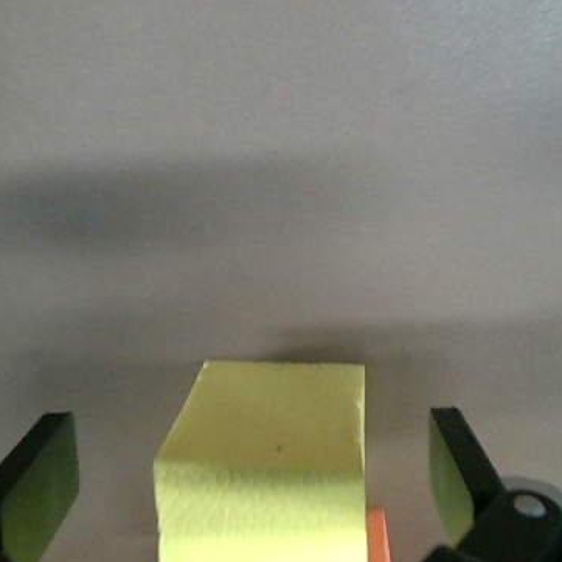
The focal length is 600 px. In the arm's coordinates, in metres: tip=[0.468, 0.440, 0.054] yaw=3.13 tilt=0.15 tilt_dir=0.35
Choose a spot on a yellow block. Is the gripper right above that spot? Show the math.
Yellow block: pixel (258, 477)
Where the gripper would land: (284, 336)
Error right in the image ≈ 0.002 m
Error up in the image ≈ -0.012 m
Image right, in the arm's axes = (cos(yaw), sin(yaw)) = (cos(3.13), sin(3.13)) = (-1.000, 0.012)
Image up, in the arm's axes = (-sin(yaw), cos(yaw)) = (-0.012, -1.000)
Move = error right × image right + error up × image up = 0.002 × (-1.000, 0.012) + (-0.012) × (-0.012, -1.000) = (-0.002, 0.012) m
Target = tip + move = (0.468, 0.440) + (-0.002, 0.012) = (0.466, 0.452) m
Distance to move = √((-0.002)² + 0.012²) = 0.012 m
Lined up (within 0.02 m)? 0.012 < 0.02, so yes
